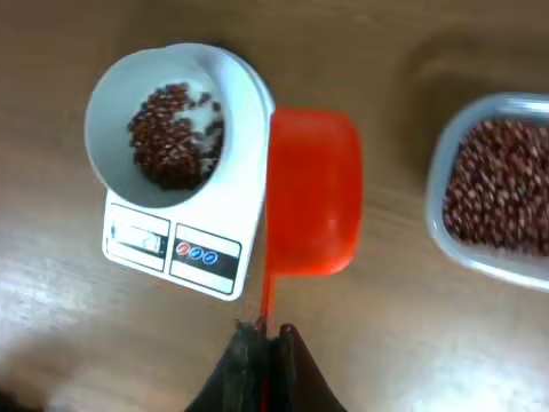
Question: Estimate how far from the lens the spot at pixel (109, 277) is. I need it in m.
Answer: 0.401 m.

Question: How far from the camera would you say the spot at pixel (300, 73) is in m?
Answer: 0.336 m.

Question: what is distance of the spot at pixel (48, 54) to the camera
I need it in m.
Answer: 0.395 m.

